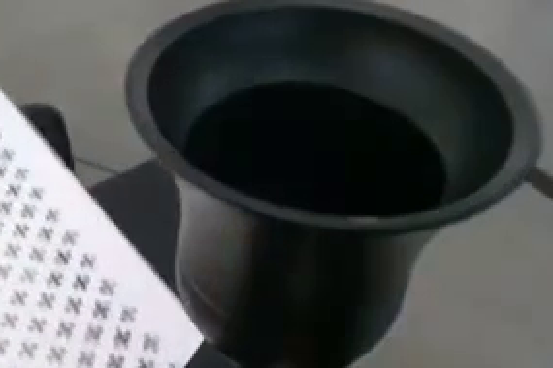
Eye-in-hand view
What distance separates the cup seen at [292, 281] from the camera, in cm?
That's 7.0 centimeters.

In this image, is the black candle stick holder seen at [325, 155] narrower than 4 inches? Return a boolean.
true

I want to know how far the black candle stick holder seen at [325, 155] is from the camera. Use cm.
Close to 9.3 centimeters.

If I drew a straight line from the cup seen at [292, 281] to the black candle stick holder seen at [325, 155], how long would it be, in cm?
About 3.0 centimeters apart.

